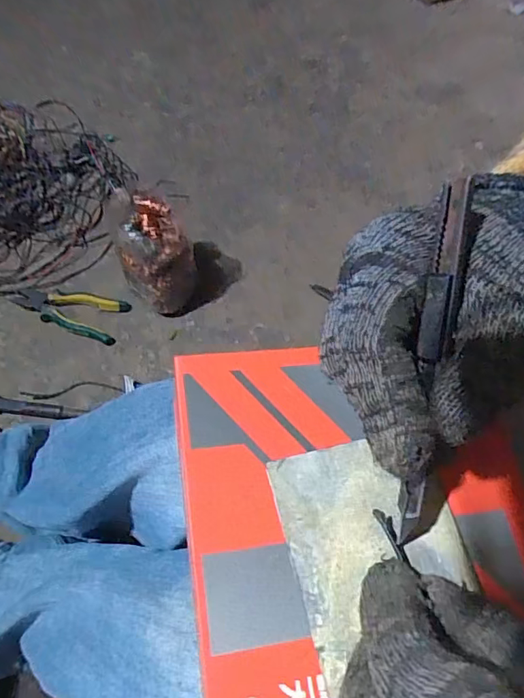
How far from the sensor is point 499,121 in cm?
104.9

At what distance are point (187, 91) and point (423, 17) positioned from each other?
23.70 inches

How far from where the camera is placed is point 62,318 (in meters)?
0.789

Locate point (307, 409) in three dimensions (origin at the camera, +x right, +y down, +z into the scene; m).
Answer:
(0.021, 0.027, 0.234)

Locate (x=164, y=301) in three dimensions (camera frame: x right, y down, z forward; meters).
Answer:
(-0.144, -0.070, 0.762)

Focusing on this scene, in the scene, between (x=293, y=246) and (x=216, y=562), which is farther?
(x=293, y=246)

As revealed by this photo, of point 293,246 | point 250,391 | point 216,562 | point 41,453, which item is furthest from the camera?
point 293,246

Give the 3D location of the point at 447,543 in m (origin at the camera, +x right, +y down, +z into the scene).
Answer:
(0.078, 0.082, 0.217)

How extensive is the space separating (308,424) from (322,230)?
698 millimetres

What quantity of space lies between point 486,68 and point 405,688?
4.216 feet

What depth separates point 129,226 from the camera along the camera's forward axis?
0.706 meters

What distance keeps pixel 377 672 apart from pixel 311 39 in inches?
48.03

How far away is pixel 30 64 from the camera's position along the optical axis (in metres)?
1.071

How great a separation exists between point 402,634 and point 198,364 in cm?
13.1

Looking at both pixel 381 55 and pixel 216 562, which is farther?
pixel 381 55

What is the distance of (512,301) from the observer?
18.6 cm

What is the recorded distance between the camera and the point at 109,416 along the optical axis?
407 mm

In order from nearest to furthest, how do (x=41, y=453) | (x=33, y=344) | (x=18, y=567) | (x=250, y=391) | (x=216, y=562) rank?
(x=216, y=562) → (x=250, y=391) → (x=18, y=567) → (x=41, y=453) → (x=33, y=344)

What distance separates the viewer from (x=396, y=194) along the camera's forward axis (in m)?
0.944

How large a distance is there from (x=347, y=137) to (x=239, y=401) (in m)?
0.906

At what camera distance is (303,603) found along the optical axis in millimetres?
198

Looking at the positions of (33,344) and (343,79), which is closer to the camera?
(33,344)

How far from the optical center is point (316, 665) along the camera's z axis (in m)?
0.190
